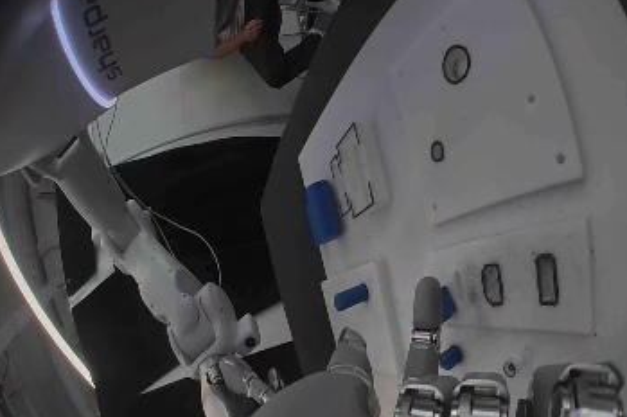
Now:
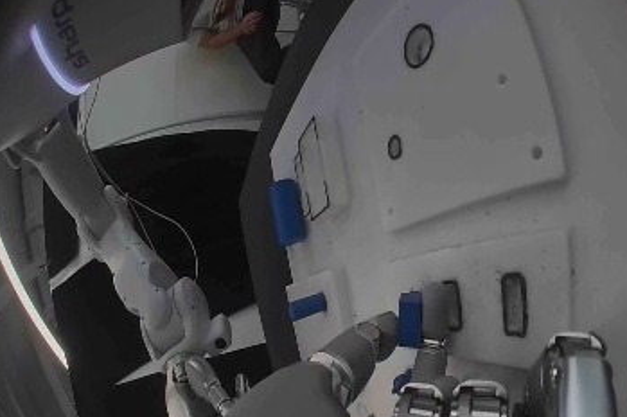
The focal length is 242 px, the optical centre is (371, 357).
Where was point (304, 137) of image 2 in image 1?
[343, 142]
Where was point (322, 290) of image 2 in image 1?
[364, 281]
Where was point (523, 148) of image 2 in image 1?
[549, 154]
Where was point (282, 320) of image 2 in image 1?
[317, 315]
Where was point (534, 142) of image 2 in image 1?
[558, 150]
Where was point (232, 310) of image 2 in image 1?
[257, 310]
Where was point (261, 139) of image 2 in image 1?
[285, 144]
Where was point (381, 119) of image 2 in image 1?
[424, 127]
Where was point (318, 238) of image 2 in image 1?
[356, 234]
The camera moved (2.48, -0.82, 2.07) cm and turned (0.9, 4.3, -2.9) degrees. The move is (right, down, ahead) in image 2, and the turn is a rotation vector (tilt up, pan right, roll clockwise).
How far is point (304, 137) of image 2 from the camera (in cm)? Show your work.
In image 1: (343, 142)
Lens distortion: too large to triangulate
Depth ≈ 16.9 cm
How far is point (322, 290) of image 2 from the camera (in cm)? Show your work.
In image 1: (364, 281)
Lens distortion: too large to triangulate
Depth ≈ 22.6 cm
